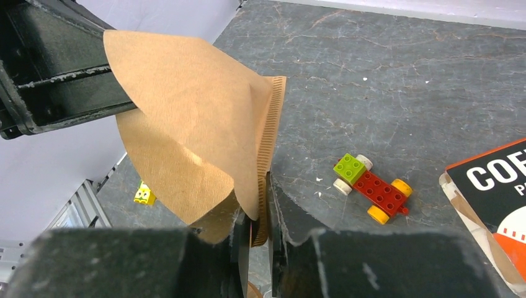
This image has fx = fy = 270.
Operator: Exceeds 47 millimeters in width: the brown paper coffee filter at (200, 130)?
Robot: Yes
